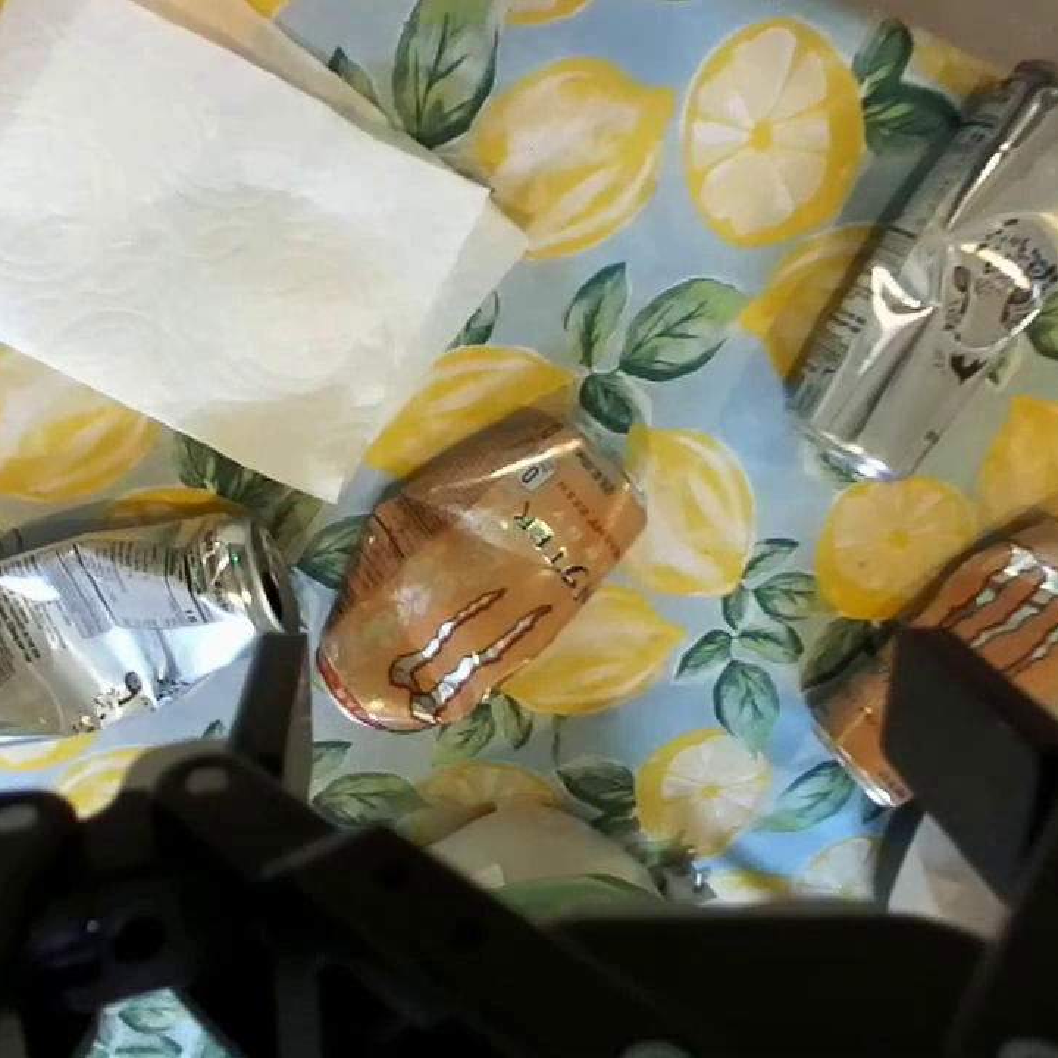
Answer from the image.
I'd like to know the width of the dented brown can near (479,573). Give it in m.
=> 0.089
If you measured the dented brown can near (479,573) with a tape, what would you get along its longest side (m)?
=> 0.143
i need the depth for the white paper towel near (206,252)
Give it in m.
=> 0.405
